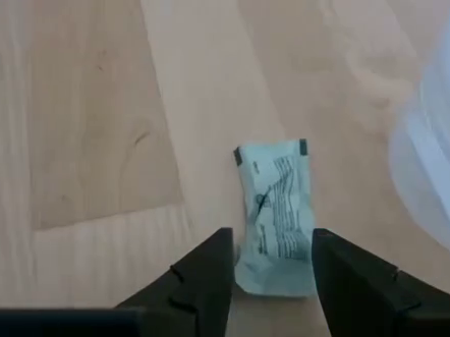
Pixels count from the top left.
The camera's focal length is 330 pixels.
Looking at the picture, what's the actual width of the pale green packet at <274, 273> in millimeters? ~24 mm.
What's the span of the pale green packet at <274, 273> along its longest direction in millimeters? ~53 mm.
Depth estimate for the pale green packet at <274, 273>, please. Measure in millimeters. ~107 mm.
